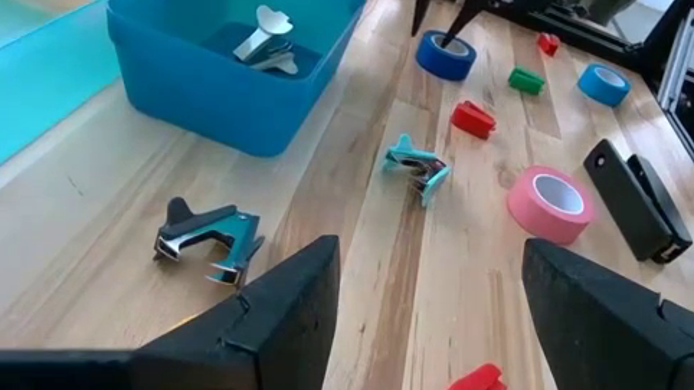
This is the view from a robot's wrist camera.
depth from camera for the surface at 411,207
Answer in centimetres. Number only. 32.5
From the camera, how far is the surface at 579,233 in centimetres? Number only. 33.2
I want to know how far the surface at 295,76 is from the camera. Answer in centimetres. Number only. 40.7
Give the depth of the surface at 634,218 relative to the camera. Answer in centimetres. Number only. 36.2
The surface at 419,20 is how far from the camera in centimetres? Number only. 48.8
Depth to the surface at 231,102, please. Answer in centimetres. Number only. 29.0
